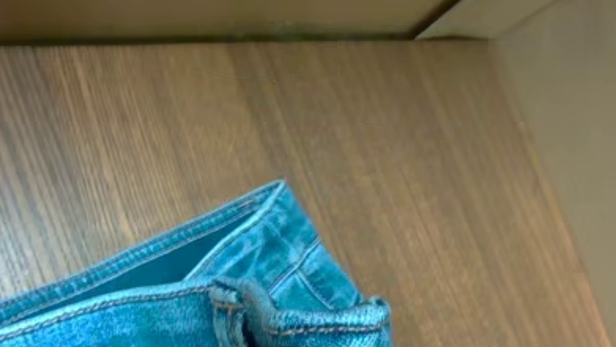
**Question:** Find the distance between the surface at (192, 68) and the camera. Measure in cm. Digits only.
**Answer:** 29.8

**Question:** What distance is the surface at (452, 325) from the camera at (cm)? Digits only.
**Answer:** 33.4

**Question:** So how far away from us is the surface at (591, 55) in this picture (cm)? Digits only.
**Answer:** 40.1

**Question:** Checking: how far is the surface at (192, 68) from the surface at (591, 55) (cm)? Digits only.
**Answer:** 31.2

**Question:** Looking at this photo, what's the depth of the surface at (449, 111) (cm)? Digits only.
**Answer:** 40.7

